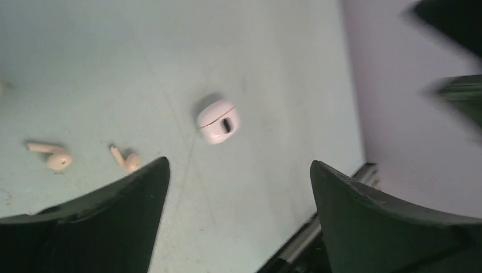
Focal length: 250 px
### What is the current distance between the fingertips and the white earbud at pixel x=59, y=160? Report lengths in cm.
15.6 cm

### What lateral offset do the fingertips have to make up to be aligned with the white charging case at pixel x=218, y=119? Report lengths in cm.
2.5 cm left

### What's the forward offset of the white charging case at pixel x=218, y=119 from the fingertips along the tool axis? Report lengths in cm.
11.6 cm

